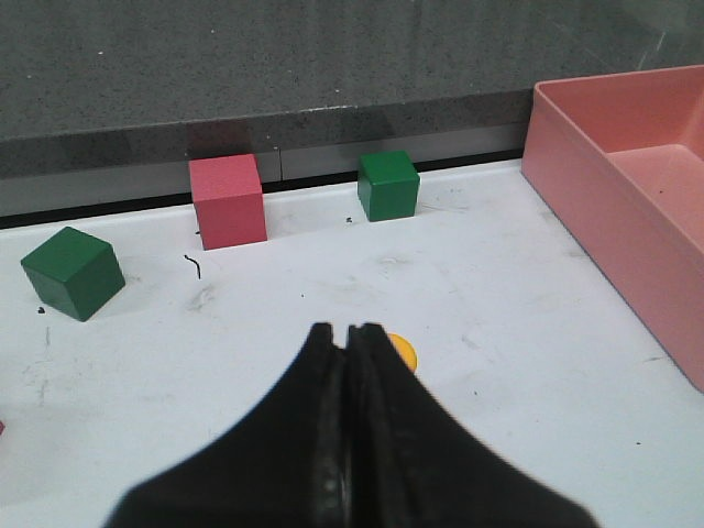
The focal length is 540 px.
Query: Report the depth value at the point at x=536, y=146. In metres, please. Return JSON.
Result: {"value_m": 0.561}
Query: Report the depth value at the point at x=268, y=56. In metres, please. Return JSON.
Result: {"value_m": 0.581}
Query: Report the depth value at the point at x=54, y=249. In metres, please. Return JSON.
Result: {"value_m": 0.429}
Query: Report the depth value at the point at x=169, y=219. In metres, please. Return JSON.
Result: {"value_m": 0.531}
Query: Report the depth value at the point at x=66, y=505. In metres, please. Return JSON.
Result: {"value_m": 0.339}
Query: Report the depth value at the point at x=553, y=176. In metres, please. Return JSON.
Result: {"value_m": 0.539}
